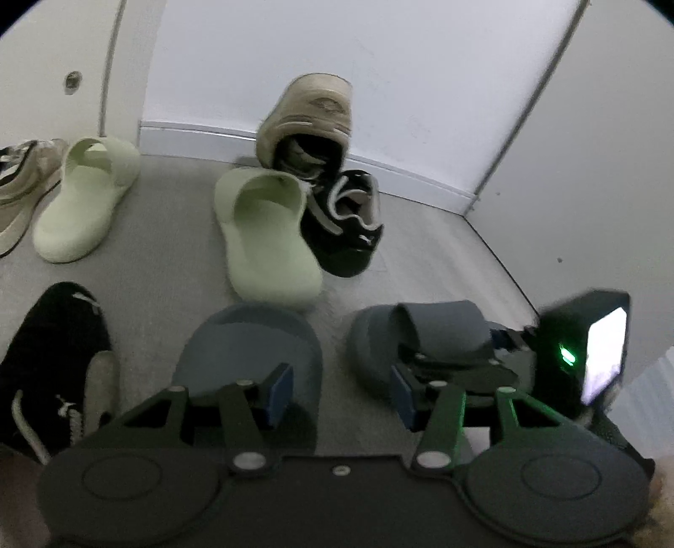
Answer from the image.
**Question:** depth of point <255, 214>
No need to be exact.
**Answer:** Around 35 centimeters.

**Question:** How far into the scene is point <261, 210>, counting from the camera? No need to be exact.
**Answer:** Around 36 centimeters.

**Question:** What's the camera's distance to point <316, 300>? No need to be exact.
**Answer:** Around 34 centimeters.

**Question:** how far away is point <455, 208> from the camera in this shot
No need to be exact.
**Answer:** Around 69 centimeters.

